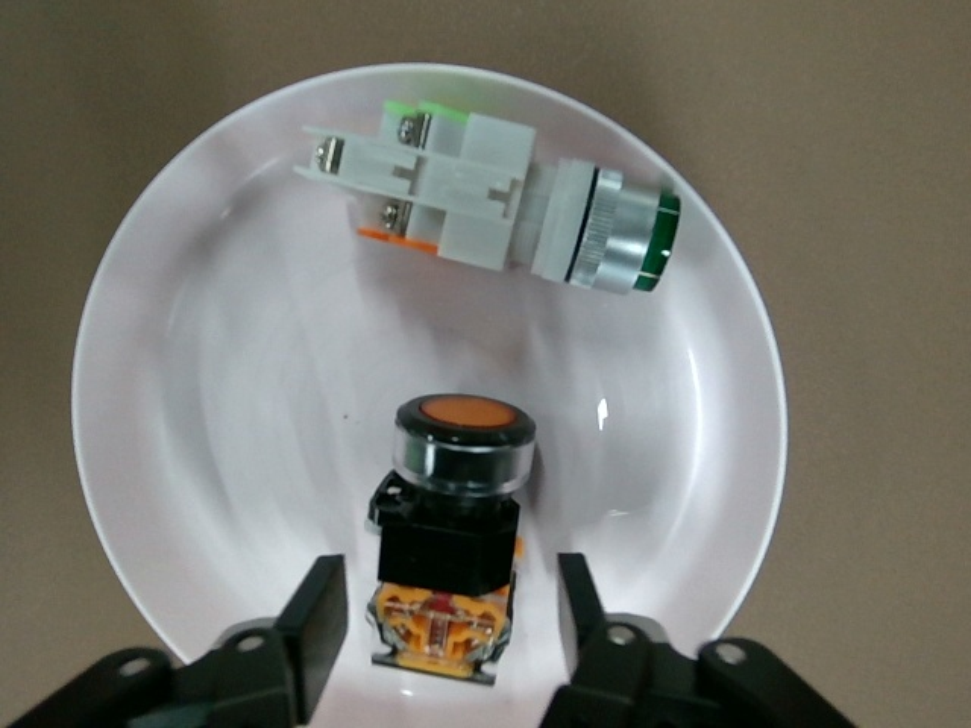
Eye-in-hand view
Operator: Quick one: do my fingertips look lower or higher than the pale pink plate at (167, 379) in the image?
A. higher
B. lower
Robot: B
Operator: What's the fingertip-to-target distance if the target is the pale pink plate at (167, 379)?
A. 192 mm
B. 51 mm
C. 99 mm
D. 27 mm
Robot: C
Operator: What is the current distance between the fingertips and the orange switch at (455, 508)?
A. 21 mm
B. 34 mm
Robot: B
